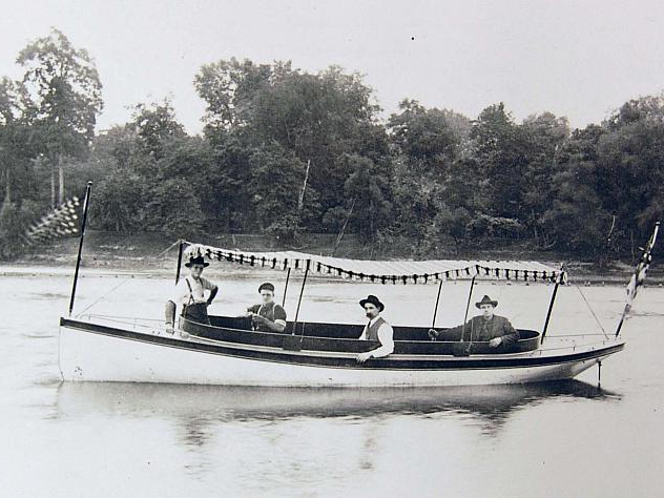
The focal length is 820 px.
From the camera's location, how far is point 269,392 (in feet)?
41.5

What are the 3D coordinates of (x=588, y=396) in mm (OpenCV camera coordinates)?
(4265, 2451, 13695)

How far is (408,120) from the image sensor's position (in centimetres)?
3719

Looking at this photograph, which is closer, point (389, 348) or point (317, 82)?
point (389, 348)

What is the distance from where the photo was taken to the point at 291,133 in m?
37.7

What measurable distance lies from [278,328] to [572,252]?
22220 mm

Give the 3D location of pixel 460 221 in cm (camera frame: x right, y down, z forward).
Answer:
(537, -116, 3439)

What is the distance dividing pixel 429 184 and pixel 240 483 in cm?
2969

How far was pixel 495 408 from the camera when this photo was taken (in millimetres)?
12507

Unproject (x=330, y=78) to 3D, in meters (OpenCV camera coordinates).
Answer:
(-0.07, -7.53, 36.28)

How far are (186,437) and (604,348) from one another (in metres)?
7.71

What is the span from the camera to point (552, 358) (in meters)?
13.9

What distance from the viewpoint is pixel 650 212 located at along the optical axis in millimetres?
30231

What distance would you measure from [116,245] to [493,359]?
23635 millimetres

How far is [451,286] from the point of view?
34358mm

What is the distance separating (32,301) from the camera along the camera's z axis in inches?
934

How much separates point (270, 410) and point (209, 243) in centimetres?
2453

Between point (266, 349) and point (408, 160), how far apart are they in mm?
26031

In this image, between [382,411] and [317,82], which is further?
[317,82]

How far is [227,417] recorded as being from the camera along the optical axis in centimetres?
1135

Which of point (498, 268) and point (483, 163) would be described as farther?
point (483, 163)
